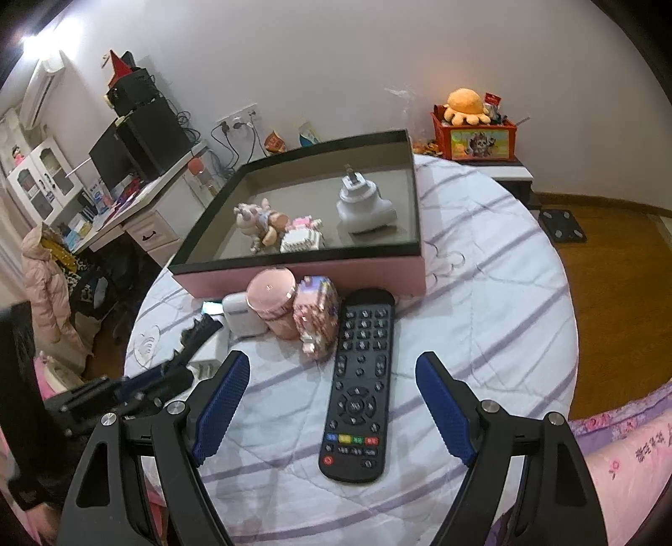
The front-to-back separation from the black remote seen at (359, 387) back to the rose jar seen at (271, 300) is 2.8 centimeters.
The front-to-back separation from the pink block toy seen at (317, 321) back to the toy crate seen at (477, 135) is 55.9 centimeters.
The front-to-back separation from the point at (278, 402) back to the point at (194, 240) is 12.0 centimeters.
